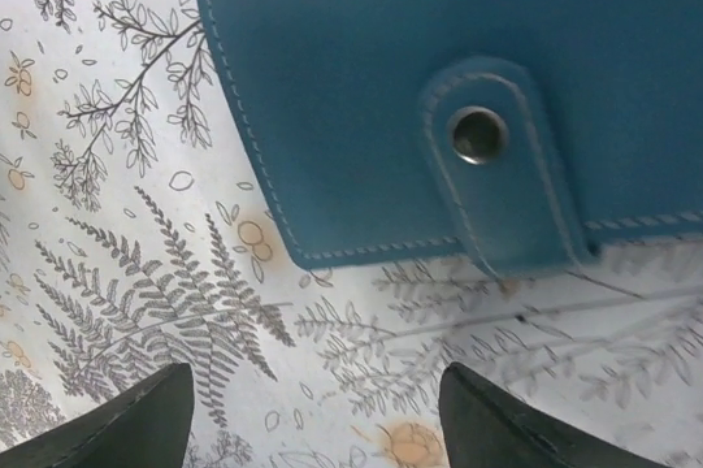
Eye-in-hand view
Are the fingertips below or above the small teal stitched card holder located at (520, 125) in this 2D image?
Below
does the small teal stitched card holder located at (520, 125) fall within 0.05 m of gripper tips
No
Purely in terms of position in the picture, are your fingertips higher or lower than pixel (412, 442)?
Higher
